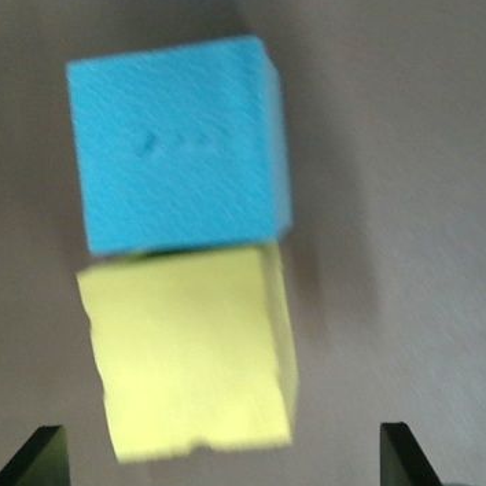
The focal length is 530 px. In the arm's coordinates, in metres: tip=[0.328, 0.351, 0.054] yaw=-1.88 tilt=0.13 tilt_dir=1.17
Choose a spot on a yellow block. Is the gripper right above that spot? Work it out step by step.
Yellow block: pixel (192, 352)
Where the gripper would land: (226, 427)
Offset right in the image ≈ -0.010 m
Offset up in the image ≈ 0.024 m
Image right, in the arm's axes = (cos(yaw), sin(yaw)) = (cos(-1.88), sin(-1.88)) = (-0.304, -0.953)
Image up, in the arm's axes = (-sin(yaw), cos(yaw)) = (0.953, -0.304)
Move = offset right × image right + offset up × image up = -0.010 × (-0.304, -0.953) + 0.024 × (0.953, -0.304) = (0.026, 0.002) m
Goal = tip + move = (0.328, 0.351) + (0.026, 0.002) = (0.354, 0.353) m
Distance to move = √(0.026² + 0.002²) = 0.026 m
Lined up (within 0.02 m)? 0.026 ≥ 0.02, so no
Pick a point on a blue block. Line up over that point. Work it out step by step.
Blue block: pixel (177, 147)
Where the gripper would land: (226, 427)
Offset right in the image ≈ -0.011 m
Offset up in the image ≈ 0.086 m
Image right, in the arm's axes = (cos(yaw), sin(yaw)) = (cos(-1.88), sin(-1.88)) = (-0.304, -0.953)
Image up, in the arm's axes = (-sin(yaw), cos(yaw)) = (0.953, -0.304)
Move = offset right × image right + offset up × image up = -0.011 × (-0.304, -0.953) + 0.086 × (0.953, -0.304) = (0.085, -0.016) m
Goal = tip + move = (0.328, 0.351) + (0.085, -0.016) = (0.413, 0.335) m
Distance to move = √(0.085² + (-0.016)²) = 0.086 m
Lined up before moving (within 0.02 m)? 0.086 ≥ 0.02, so no
